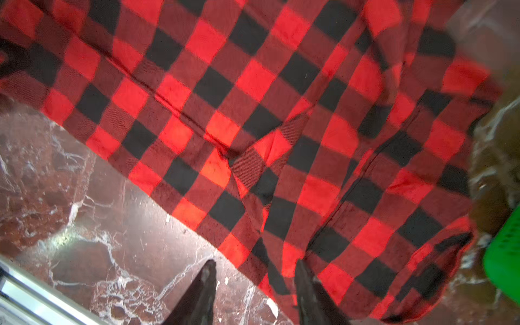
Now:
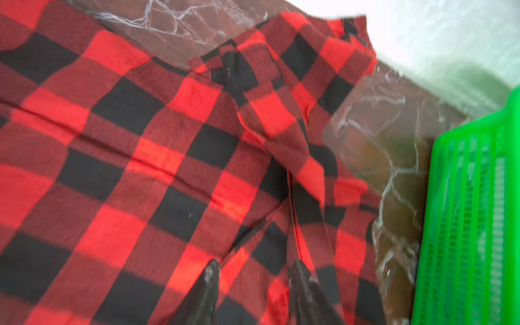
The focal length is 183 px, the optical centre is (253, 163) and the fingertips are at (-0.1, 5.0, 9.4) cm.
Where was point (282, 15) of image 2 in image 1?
out of view
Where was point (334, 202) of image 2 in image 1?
[441, 88]
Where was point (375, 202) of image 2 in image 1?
[492, 96]
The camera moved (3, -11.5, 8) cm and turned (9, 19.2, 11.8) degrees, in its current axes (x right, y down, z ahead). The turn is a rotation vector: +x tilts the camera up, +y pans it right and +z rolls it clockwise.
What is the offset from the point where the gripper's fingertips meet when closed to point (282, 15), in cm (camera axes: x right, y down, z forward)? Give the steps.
Same point in image 1: out of view, so can't triangulate
Depth: about 23.0 cm
Right of the camera: about 3.7 cm
Down from the camera: about -17.5 cm
Offset = (right, down, depth) - fingertips = (3.7, -17.5, 23.0) - (-0.1, 5.0, 9.4) = (3.8, -22.5, 13.6) cm
Between the fingers? no
